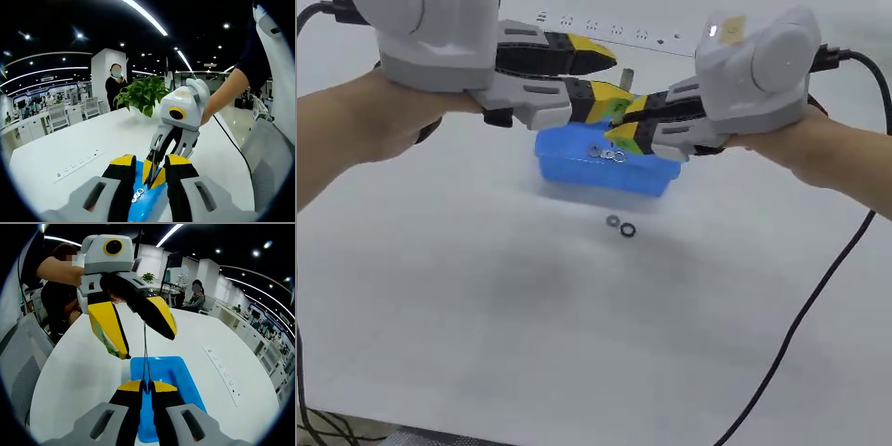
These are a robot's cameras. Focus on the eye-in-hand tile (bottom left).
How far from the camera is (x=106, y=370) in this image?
215 mm

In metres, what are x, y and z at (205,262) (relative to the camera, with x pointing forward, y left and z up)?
(2.561, -2.282, 2.946)

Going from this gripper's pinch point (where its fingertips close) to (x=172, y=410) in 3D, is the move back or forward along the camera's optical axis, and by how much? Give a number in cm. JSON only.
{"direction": "back", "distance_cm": 7.4}

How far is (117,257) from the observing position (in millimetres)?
99

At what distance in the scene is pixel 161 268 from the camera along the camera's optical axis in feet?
11.54

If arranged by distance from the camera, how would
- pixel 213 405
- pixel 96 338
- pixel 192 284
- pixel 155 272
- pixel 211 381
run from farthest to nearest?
pixel 155 272 → pixel 192 284 → pixel 96 338 → pixel 211 381 → pixel 213 405

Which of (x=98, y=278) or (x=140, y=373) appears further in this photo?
(x=140, y=373)

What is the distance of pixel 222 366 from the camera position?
0.28m

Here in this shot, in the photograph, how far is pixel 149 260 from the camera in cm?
324.1

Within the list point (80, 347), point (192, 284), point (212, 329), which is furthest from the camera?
point (192, 284)

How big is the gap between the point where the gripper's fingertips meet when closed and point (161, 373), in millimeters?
117

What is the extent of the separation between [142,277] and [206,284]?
2.52 meters

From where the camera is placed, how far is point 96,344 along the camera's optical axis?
0.28 metres

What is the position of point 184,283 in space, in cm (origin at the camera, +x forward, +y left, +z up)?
(195.9, -85.8, 126.3)

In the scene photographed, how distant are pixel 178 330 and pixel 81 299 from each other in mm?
430

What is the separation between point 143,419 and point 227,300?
6.12m

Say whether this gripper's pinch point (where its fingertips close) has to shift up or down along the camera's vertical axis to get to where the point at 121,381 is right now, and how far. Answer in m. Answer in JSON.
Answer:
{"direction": "down", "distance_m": 0.041}

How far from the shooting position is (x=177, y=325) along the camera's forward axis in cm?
48.7

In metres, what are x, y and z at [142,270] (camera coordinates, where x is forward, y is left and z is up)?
(3.462, 0.252, 2.813)

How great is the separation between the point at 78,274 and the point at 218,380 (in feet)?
1.50

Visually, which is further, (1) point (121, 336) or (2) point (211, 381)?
(2) point (211, 381)

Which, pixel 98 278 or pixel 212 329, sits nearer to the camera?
pixel 98 278

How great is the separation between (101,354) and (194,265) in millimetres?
4985

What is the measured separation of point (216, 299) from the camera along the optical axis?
3710mm

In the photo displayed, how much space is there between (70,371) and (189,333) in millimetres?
494

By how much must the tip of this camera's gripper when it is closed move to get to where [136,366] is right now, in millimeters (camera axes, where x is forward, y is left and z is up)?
(77, 29, -2)

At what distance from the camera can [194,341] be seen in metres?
0.39
